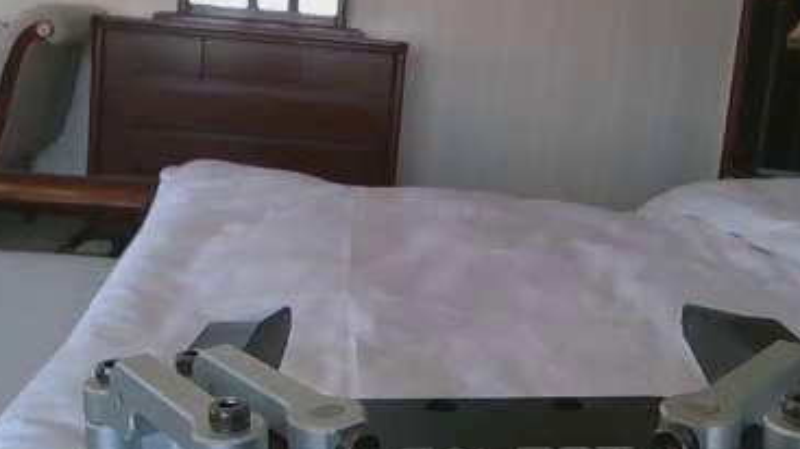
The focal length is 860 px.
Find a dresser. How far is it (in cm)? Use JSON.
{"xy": [188, 88], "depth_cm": 313.0}
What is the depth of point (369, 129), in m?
3.254
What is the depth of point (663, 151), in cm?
390.4
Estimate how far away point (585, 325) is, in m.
1.041
